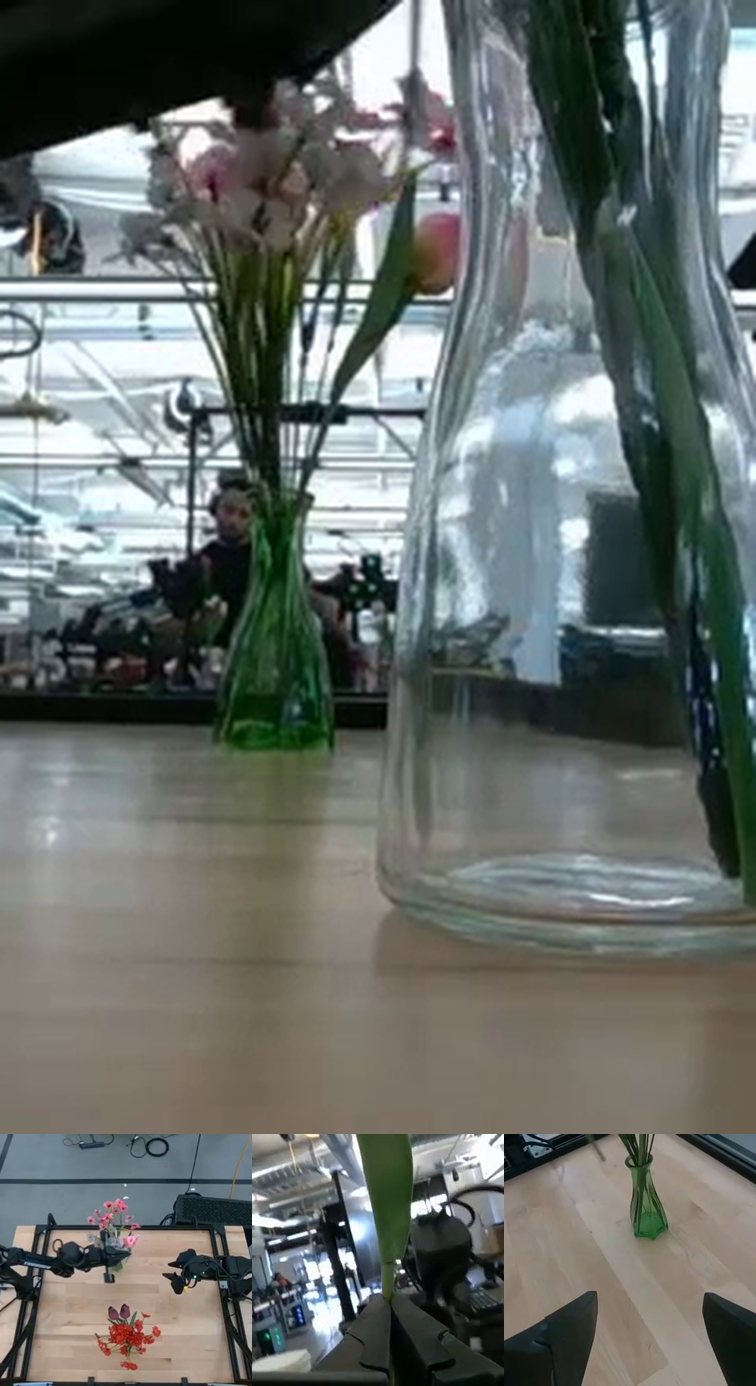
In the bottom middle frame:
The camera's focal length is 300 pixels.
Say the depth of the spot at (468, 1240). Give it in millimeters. From the viewpoint of this photo, the spot at (468, 1240) is 314 mm away.
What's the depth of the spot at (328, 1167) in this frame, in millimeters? The z-distance from the camera to the spot at (328, 1167) is 3917 mm.
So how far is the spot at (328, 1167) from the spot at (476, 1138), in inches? Measured point to point, the spot at (328, 1167) and the spot at (476, 1138) are 87 in apart.
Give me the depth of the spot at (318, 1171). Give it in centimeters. The distance between the lens and the spot at (318, 1171) is 407 cm.
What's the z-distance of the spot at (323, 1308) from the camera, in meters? Seen from the camera, the spot at (323, 1308) lies at a depth of 5.04 m.
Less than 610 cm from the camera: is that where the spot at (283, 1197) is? Yes
